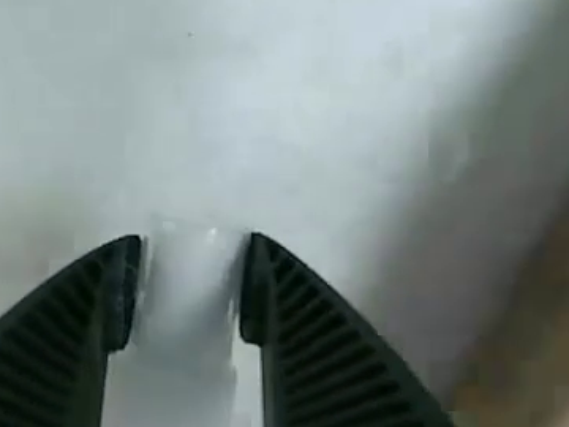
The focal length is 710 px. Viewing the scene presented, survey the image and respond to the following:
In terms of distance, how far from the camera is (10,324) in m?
0.10

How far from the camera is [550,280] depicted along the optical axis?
0.556 feet

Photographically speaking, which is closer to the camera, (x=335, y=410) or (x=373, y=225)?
(x=335, y=410)

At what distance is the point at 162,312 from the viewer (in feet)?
0.47

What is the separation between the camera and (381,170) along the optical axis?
6.93 inches

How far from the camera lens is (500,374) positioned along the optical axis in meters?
0.17

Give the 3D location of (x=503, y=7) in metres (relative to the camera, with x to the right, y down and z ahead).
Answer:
(0.050, -0.047, 0.168)

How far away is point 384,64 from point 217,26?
41 mm

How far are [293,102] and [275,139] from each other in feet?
0.03

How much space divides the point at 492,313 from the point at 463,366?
15mm

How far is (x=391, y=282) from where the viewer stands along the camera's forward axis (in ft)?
0.59

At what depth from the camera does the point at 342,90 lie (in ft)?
0.57

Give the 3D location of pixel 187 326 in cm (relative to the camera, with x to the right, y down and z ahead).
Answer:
(-1.9, 2.3, 14.2)

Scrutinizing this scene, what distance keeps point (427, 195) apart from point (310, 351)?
8.2 cm

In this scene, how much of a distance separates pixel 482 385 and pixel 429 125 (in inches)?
2.45

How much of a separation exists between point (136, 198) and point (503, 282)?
0.09 m

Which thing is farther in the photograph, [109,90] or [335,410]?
[109,90]

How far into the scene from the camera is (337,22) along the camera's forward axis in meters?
0.17

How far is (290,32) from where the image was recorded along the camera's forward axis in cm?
17.1

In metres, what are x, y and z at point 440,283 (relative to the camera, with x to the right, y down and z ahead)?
(0.038, 0.017, 0.180)

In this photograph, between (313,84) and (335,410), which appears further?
(313,84)
